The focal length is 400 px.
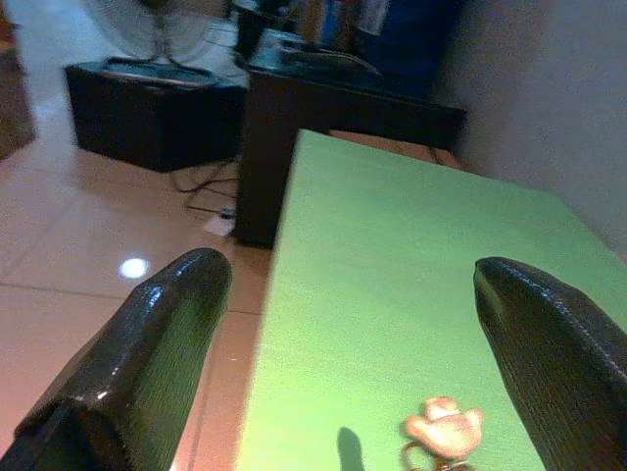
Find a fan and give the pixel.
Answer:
[142, 26]

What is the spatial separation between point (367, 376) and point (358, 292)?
0.085 m

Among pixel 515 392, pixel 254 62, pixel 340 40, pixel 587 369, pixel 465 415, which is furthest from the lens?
pixel 340 40

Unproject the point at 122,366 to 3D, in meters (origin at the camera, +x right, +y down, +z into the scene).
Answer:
(-0.030, 0.020, 0.060)

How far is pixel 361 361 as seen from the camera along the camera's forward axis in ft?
0.955

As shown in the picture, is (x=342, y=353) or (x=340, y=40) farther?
(x=340, y=40)

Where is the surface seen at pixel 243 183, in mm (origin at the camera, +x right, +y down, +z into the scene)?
(-184, -135, 1002)

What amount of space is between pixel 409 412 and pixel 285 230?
0.666 feet

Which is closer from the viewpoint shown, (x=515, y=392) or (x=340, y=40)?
(x=515, y=392)

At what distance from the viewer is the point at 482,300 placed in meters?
0.096

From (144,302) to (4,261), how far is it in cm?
108.2

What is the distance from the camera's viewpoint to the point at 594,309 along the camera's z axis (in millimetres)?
71

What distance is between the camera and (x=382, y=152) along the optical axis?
2.105ft

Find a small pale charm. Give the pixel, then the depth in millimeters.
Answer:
(446, 426), 245 millimeters

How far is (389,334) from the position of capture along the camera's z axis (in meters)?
0.320

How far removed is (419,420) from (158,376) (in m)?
0.227

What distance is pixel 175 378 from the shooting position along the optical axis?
2.85 inches

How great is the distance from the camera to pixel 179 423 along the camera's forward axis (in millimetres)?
77

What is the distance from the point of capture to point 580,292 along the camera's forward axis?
0.249 ft
